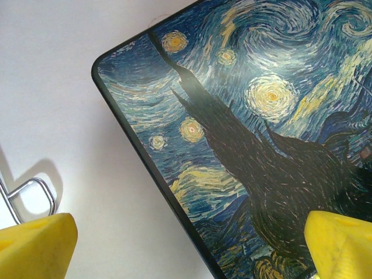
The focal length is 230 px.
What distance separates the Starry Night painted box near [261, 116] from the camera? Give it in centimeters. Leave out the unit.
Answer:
14.0
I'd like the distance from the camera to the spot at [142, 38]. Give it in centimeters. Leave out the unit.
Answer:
15.9
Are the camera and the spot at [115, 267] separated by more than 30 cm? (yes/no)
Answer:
No
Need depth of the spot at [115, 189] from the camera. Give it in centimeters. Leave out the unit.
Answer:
21.6
